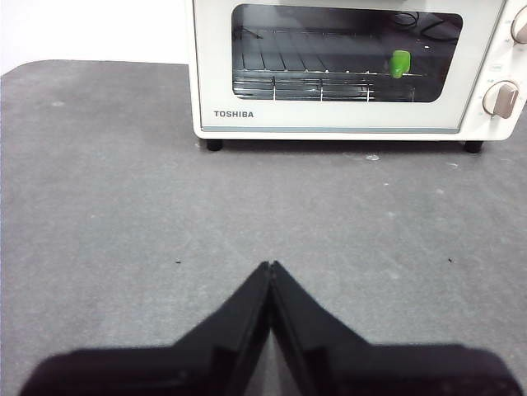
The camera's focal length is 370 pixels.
Moving straight along its axis, the tool tip reaches the level of the cream-white oven seen at [454, 62] after 301mm.
The sideways correction needed to align the end effector with the cream-white oven seen at [454, 62] is 187mm to the right.
In the wrist view, the vertical jog that puts the tool tip in line with the cream-white oven seen at [454, 62] is 67mm up.
